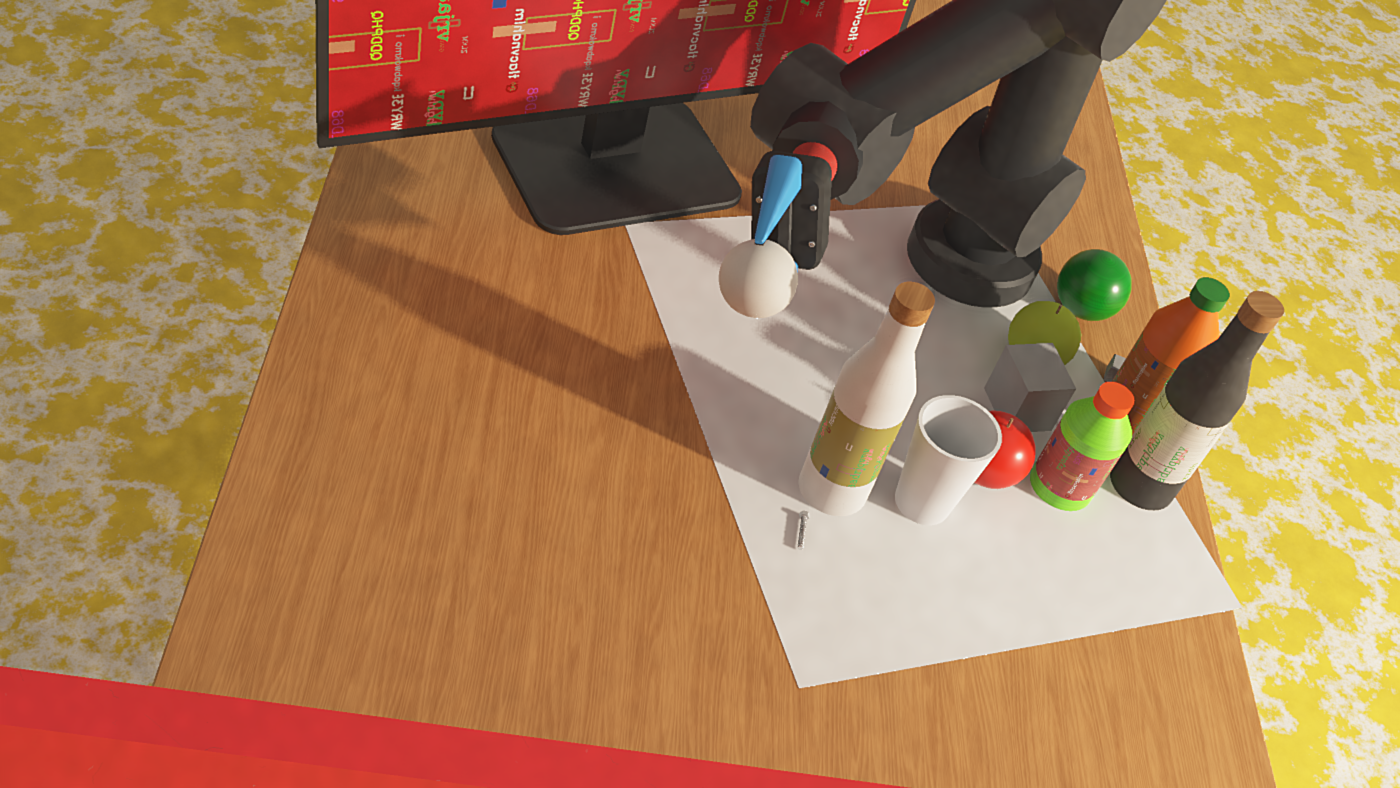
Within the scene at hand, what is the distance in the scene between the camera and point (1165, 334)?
1226 mm

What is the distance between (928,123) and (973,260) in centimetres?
26.3

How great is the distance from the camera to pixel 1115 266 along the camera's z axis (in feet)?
4.481

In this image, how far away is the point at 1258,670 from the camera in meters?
1.979

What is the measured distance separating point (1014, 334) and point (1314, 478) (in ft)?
3.818

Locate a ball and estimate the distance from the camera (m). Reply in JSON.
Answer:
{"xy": [1094, 285], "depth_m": 1.361}

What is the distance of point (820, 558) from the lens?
115.5cm

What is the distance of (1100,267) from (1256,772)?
492mm

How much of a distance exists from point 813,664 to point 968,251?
1.587 ft

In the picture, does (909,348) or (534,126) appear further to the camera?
(534,126)

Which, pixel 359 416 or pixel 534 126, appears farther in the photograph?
pixel 534 126

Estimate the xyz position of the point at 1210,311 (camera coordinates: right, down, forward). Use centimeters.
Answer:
(43.1, -7.0, 120.3)

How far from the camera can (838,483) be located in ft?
3.794

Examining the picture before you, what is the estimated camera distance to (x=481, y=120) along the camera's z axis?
4.282 feet

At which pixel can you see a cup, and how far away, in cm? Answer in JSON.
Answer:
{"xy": [939, 471], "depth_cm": 113.7}

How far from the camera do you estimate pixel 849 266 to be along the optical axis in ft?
4.585

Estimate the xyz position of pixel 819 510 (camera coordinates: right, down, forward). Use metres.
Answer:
(0.100, 0.097, 1.187)

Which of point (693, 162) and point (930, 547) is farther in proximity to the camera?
point (693, 162)

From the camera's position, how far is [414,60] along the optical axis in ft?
4.011
